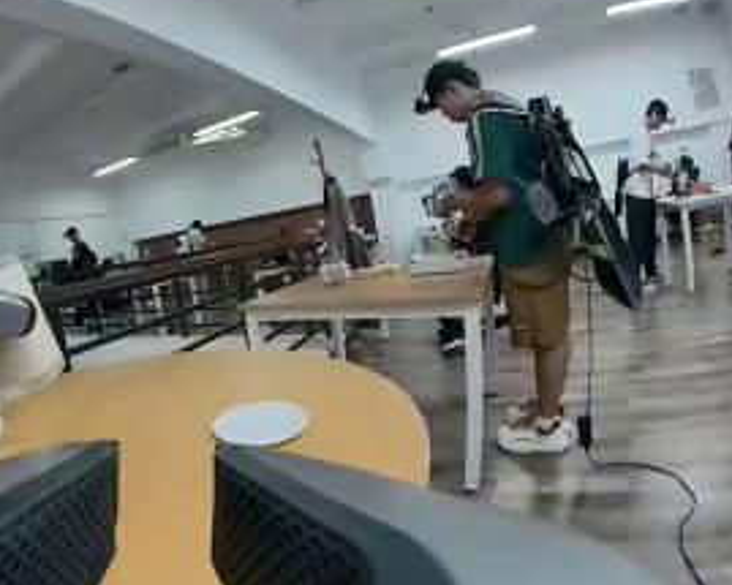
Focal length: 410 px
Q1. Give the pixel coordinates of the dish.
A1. [257, 425]

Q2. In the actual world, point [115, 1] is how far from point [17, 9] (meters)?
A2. Roughly 0.50 m.

